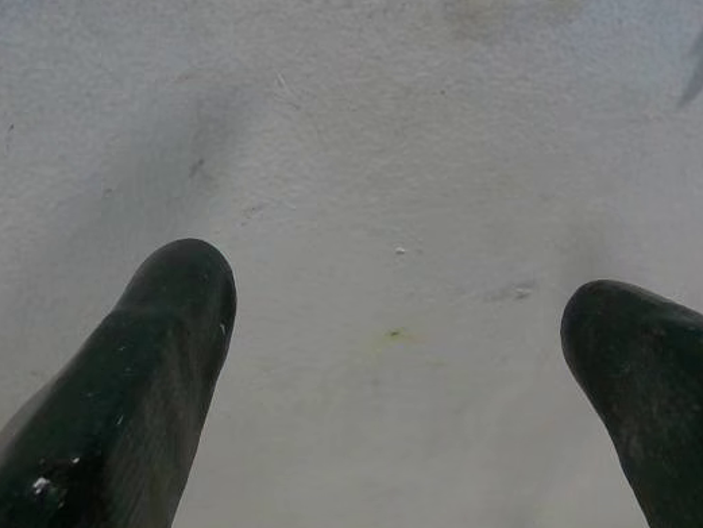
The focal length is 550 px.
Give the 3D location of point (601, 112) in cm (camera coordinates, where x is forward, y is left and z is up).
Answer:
(24.5, -11.4, 6.9)

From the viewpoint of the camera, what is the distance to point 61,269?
235mm

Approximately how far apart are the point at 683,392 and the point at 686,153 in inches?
9.89

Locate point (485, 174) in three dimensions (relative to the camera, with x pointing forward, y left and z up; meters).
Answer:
(0.253, -0.063, 0.041)

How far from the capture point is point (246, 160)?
0.22 metres

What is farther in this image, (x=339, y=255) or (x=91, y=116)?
(x=339, y=255)

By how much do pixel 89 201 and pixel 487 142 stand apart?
16.9 centimetres

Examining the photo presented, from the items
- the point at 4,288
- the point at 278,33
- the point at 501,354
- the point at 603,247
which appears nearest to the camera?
the point at 278,33

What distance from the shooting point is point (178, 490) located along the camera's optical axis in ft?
0.26

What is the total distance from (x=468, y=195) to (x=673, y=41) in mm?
109

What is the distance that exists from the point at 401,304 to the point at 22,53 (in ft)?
0.65

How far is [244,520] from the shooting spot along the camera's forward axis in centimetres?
39.4

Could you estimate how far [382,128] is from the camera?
227mm

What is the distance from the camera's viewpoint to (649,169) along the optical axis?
27.3 cm

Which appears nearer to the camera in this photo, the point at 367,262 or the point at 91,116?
the point at 91,116

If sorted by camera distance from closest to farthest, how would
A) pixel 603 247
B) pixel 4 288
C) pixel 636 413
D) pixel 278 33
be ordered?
1. pixel 636 413
2. pixel 278 33
3. pixel 4 288
4. pixel 603 247

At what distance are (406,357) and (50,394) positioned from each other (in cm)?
27.2

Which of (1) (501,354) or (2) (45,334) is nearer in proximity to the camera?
(2) (45,334)

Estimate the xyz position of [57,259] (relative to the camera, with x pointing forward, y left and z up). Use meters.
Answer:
(0.232, 0.123, 0.002)

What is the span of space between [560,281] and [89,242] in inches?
9.64

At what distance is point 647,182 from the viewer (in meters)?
0.28

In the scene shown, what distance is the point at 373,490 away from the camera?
41.0 centimetres

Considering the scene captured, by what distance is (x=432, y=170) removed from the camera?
246 millimetres
